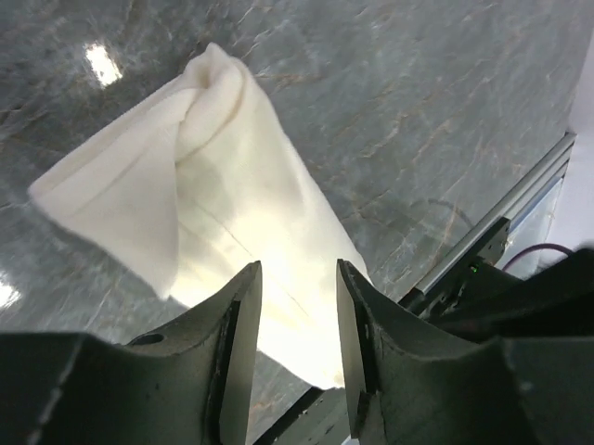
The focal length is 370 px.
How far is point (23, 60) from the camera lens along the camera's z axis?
110 millimetres

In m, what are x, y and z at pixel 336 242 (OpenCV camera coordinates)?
(0.021, 0.012, 0.231)

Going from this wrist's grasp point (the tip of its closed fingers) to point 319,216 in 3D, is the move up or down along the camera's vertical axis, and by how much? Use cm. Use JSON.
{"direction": "up", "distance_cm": 2.3}

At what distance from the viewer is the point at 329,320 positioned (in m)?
0.252

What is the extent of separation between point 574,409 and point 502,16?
33.2cm

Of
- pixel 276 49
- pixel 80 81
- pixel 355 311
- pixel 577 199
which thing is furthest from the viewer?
pixel 577 199

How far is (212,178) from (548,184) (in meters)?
0.562

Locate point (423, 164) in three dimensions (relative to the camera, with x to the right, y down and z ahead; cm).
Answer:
(9.6, -4.7, 28.7)

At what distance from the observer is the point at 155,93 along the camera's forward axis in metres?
0.137

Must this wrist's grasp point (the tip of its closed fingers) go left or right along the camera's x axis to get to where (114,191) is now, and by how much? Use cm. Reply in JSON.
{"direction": "left", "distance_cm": 6.5}

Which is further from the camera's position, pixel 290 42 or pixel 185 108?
pixel 290 42

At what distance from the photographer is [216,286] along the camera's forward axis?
0.180 m

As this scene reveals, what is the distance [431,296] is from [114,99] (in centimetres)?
35.5

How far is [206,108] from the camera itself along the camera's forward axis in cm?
13.7

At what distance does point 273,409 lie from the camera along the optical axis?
28.4 centimetres

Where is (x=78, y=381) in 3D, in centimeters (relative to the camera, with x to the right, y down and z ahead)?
(-2.2, 1.5, 3.5)

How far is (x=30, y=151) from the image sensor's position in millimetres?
120

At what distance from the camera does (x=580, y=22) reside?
383mm

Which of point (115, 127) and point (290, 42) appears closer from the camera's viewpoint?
point (115, 127)

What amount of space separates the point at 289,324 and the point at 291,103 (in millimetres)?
133

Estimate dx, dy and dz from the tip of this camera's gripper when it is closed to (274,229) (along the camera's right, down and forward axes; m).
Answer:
(-0.013, -0.016, 0.042)

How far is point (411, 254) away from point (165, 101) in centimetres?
26.4

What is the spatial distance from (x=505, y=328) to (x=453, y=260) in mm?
244

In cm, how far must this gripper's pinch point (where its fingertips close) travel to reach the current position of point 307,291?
8.2

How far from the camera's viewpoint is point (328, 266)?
23.1 cm

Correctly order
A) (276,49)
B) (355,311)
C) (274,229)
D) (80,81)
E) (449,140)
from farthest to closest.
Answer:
(449,140), (274,229), (276,49), (80,81), (355,311)

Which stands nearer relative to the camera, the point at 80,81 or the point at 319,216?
the point at 80,81
